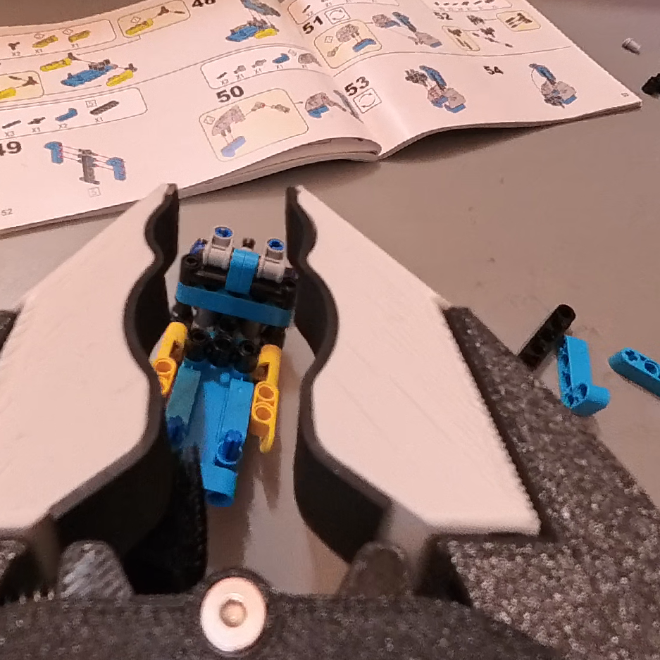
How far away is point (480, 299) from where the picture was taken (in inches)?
9.73

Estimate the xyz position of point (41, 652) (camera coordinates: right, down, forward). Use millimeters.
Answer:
(-25, 27, 50)

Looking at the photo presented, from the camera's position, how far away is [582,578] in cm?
6.8

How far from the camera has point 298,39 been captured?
0.905 feet

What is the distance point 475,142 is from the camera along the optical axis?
0.974ft

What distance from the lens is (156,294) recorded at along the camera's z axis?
9.9cm

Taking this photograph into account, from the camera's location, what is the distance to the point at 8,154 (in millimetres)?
210

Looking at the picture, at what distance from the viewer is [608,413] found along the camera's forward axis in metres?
0.237

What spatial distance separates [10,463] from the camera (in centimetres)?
6.7

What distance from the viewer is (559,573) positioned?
0.068 m
